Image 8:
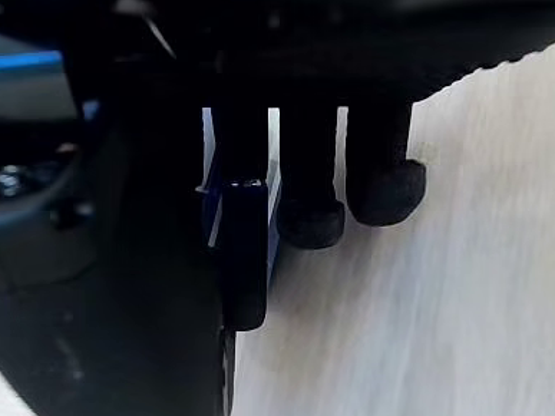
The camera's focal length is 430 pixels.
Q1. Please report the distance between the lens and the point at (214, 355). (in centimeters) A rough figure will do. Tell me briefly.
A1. 8 centimeters or so.

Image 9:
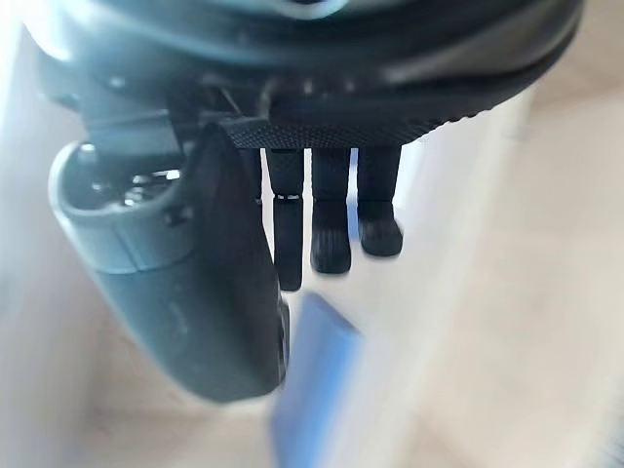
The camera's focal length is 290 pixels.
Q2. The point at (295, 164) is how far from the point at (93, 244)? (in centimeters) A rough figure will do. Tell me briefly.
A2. Looks like 9 centimeters.

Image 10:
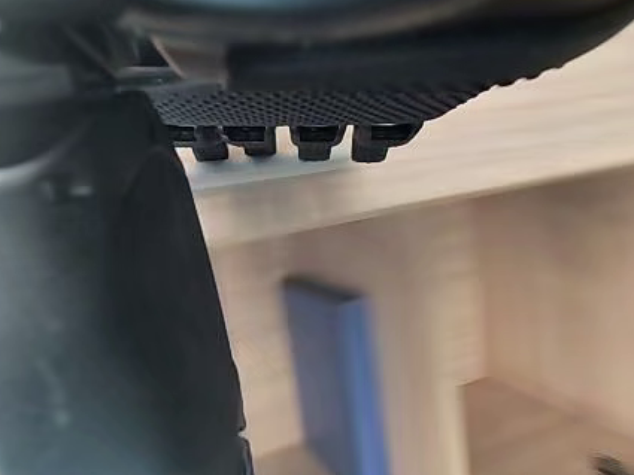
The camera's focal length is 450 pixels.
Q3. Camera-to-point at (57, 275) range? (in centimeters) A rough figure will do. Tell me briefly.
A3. I'd say 5 centimeters.

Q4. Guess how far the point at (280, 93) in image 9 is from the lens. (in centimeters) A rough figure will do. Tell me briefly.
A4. Roughly 5 centimeters from the viewpoint.

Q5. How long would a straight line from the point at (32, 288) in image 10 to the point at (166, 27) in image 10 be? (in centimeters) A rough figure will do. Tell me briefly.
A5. Around 3 centimeters, point to point.

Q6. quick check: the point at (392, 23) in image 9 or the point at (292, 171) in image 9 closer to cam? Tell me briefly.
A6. I'd say the point at (392, 23) in image 9.

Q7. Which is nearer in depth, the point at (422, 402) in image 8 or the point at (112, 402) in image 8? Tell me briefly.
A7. The point at (112, 402) in image 8 sits closer.

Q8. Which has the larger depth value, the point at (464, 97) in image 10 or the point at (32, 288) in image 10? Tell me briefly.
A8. It's the point at (464, 97) in image 10.

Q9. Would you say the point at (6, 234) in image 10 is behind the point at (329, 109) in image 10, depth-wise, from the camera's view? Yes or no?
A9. No

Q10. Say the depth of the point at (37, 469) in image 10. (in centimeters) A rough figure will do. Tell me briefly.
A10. Somewhere near 5 centimeters.

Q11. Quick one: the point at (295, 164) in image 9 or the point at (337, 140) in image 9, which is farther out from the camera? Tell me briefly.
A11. The point at (295, 164) in image 9 is further.

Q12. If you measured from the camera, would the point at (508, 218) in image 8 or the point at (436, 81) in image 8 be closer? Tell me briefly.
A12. Pretty sure it's the point at (436, 81) in image 8.

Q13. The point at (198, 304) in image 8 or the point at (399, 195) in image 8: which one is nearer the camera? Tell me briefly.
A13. I'd say the point at (198, 304) in image 8.

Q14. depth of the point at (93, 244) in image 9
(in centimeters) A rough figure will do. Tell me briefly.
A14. 4 centimeters.

